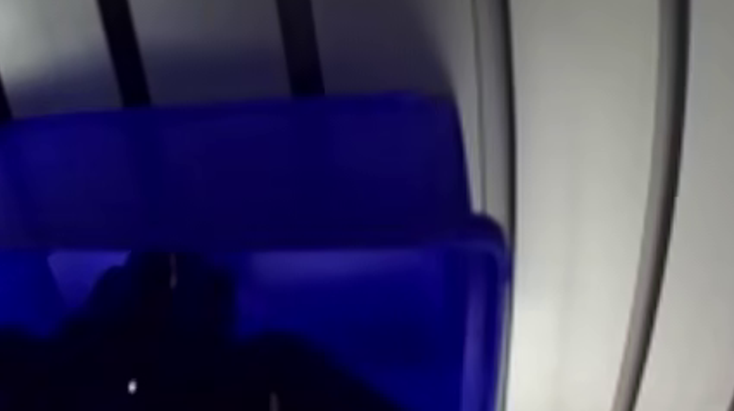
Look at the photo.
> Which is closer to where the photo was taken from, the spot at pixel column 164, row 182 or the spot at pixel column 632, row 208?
the spot at pixel column 164, row 182
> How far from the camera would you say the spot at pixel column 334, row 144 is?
0.145 m
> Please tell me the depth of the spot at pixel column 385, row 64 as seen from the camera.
0.170 m
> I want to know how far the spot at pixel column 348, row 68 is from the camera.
0.170 m
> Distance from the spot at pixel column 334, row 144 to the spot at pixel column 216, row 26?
0.051 m
